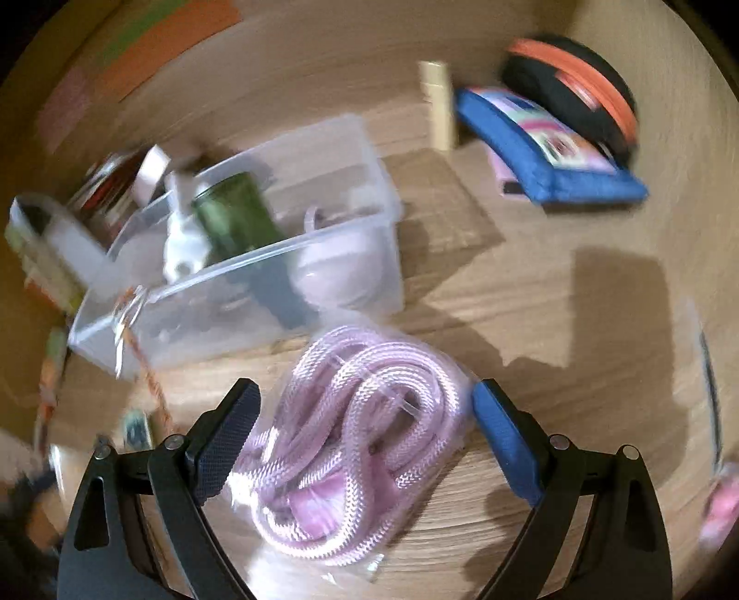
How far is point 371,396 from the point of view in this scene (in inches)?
4.35

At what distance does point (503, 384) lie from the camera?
12.8 cm

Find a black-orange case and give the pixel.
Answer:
[578, 93]

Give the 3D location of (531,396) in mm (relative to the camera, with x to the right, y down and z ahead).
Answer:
(83, 45, 120)

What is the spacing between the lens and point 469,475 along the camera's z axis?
0.107m

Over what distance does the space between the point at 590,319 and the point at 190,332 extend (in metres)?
0.243

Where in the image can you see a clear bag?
(356,439)

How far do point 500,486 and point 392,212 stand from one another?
129 mm

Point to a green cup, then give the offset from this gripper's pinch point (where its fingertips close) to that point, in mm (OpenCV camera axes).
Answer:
[231, 217], offset (-70, -83, 2)

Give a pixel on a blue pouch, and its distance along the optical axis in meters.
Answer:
(545, 157), 0.139 meters

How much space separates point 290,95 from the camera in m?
0.243

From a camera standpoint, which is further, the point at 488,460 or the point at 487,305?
the point at 487,305

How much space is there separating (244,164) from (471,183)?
204 mm

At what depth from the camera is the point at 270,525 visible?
0.290 feet

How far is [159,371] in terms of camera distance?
18.7cm

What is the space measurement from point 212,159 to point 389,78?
23.5 cm

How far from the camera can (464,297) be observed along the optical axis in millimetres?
162

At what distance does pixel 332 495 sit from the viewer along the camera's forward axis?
92mm

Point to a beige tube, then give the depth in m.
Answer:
[437, 102], 0.218 m

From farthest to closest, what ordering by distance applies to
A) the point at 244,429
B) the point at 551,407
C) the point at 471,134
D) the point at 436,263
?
the point at 471,134, the point at 436,263, the point at 551,407, the point at 244,429

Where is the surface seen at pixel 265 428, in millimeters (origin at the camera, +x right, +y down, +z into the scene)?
(-46, 57, 118)

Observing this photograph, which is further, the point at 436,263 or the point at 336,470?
the point at 436,263
